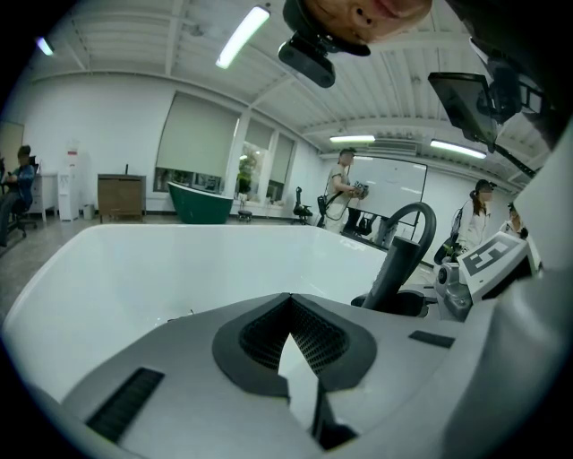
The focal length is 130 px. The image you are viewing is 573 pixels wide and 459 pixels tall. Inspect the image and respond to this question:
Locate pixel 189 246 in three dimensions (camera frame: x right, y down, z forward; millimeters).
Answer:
(-441, 81, 519)

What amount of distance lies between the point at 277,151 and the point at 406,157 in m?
3.458

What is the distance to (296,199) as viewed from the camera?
12.939ft

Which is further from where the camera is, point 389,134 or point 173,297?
point 389,134

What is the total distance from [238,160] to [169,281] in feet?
10.097

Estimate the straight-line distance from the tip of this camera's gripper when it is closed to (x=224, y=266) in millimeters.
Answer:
652

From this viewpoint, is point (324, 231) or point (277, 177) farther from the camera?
point (277, 177)

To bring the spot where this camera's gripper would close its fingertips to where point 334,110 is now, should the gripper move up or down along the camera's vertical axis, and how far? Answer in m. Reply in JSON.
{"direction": "up", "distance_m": 2.568}

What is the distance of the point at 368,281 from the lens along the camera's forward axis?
80.4 cm

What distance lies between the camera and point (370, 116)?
206.3cm

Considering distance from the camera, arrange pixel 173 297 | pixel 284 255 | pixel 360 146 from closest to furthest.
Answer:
pixel 173 297, pixel 284 255, pixel 360 146

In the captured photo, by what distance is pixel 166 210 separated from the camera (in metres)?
2.075

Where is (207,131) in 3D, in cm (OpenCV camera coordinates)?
(-171.0, -202.7, 222.4)

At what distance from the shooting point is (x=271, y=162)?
11.380ft

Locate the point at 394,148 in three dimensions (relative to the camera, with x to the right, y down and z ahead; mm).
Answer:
(2623, -1978, 2563)

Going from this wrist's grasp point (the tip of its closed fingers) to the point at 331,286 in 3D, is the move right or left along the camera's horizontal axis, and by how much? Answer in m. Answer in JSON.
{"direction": "right", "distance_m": 0.321}

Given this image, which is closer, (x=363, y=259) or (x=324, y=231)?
(x=363, y=259)

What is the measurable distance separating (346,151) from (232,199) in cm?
205.8

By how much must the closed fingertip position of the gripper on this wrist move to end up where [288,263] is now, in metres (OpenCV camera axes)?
(-0.009, 0.205, 0.857)

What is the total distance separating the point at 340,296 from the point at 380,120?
324.1cm

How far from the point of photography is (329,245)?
41.10 inches

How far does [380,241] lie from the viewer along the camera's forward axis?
221.7cm

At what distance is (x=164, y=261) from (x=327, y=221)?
1.697 m

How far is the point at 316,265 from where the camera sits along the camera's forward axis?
3.568 ft

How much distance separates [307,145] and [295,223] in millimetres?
2627

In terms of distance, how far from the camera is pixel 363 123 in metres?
2.231

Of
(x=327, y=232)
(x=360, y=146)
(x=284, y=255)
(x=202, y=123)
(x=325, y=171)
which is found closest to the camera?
(x=284, y=255)
